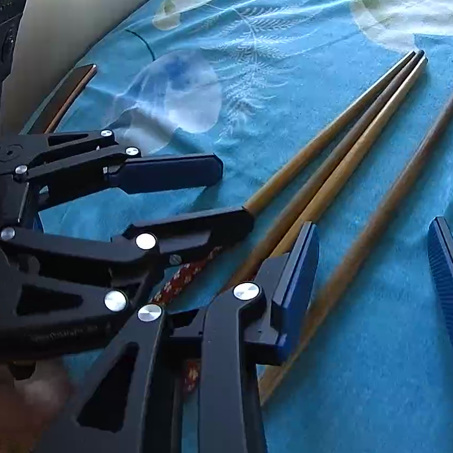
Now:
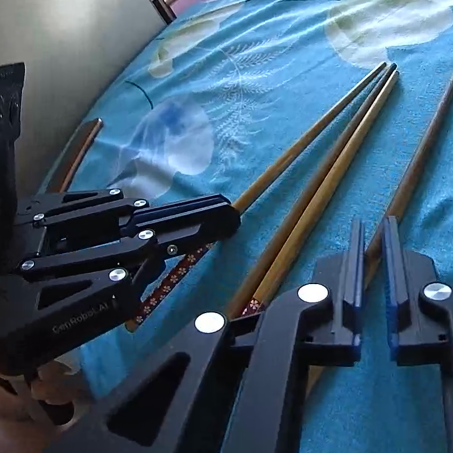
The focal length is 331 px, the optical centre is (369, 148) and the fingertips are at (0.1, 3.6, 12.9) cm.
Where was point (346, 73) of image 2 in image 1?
[370, 52]
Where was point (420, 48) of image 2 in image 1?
[449, 40]
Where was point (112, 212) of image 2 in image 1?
[100, 161]
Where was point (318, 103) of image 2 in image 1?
[341, 76]
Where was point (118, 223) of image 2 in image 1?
[104, 170]
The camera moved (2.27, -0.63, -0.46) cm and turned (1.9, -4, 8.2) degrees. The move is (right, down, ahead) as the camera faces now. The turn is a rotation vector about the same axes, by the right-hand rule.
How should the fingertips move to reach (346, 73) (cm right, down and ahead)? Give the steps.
Match in image 1: (370, 52)
Lens distortion: small
Without the rotation = (370, 52) rotated by (-1.9, 4, -8.2) degrees = (380, 63)
Shift in x = 380 − 346 = 34 px
Pixels from centre = 380 − 369 = 11 px
Depth = (focal length × move right − pixels from centre × move ahead) ÷ shift = (331 × 2.27 − 11 × (-0.46)) ÷ 34 = (751.37 − (-5.06)) ÷ 34 = 756.43 ÷ 34 = 22.2 cm
Right of the camera = (x − centre x) × depth ÷ focal length = (346 − 369) × 22.2 ÷ 331 = -1.5 cm
Down from the camera = (y − centre y) × depth ÷ focal length = (73 − 148) × 22.2 ÷ 331 = -5.0 cm
From the fingertips = (right, down, depth) − fingertips = (-1.5, -5.0, 22.2) − (0.1, 3.6, 12.9) = (-1.6, -8.6, 9.3) cm
Between the fingers? no
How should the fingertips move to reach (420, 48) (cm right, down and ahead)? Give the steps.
Match in image 1: (449, 40)
Lens distortion: small
Without the rotation = (449, 40) rotated by (-1.9, 4, -8.2) degrees = (457, 38)
Shift in x = 457 − 420 = 37 px
Pixels from centre = 457 − 369 = 88 px
Depth = (focal length × move right − pixels from centre × move ahead) ÷ shift = (331 × 2.27 − 88 × (-0.46)) ÷ 37 = (751.37 − (-40.48)) ÷ 37 = 791.85 ÷ 37 = 21.4 cm
Right of the camera ≈ 3.5 cm
Down from the camera ≈ -6.8 cm
From the fingertips = (right, down, depth) − fingertips = (3.5, -6.8, 21.4) − (0.1, 3.6, 12.9) = (3.4, -10.4, 8.5) cm
Between the fingers? no
